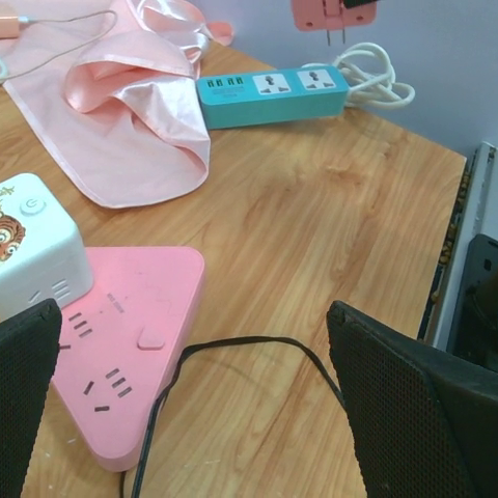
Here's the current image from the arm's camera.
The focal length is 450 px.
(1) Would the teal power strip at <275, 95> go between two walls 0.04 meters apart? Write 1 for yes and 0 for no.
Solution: 0
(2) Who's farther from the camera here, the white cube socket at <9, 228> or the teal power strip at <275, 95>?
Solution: teal power strip
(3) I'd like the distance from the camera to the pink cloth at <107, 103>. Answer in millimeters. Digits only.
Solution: 442
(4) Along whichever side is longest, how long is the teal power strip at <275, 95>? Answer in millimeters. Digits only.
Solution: 156
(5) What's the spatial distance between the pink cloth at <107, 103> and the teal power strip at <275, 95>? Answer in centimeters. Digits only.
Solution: 17.1
